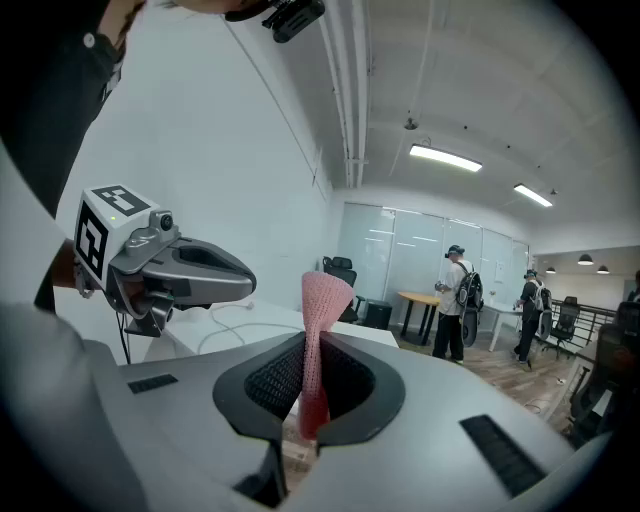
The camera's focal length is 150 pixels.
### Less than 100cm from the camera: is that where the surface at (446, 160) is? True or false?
false

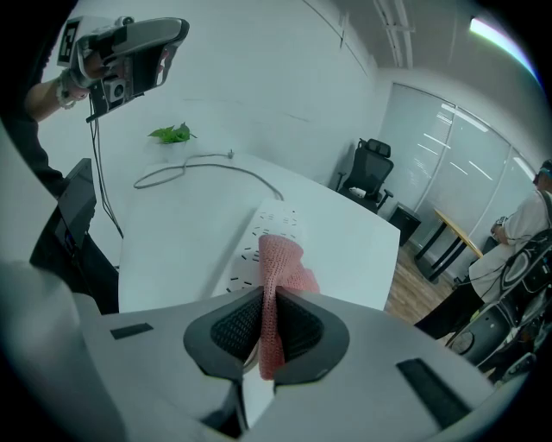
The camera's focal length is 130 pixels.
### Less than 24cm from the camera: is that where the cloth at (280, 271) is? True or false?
true

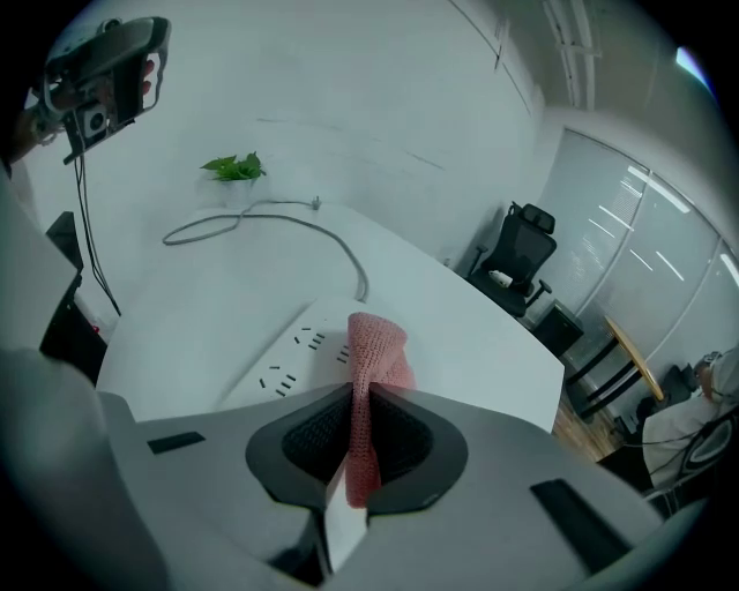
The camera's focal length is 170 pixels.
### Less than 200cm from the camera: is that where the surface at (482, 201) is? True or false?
true

